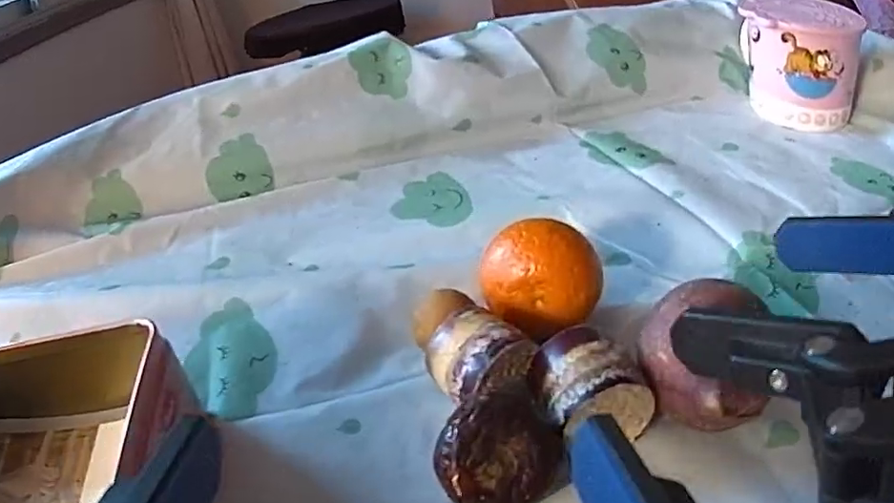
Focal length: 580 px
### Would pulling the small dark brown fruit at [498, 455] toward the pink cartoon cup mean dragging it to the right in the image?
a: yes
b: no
a

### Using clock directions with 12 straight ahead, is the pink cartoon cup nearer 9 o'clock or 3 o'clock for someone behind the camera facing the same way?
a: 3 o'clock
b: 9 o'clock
a

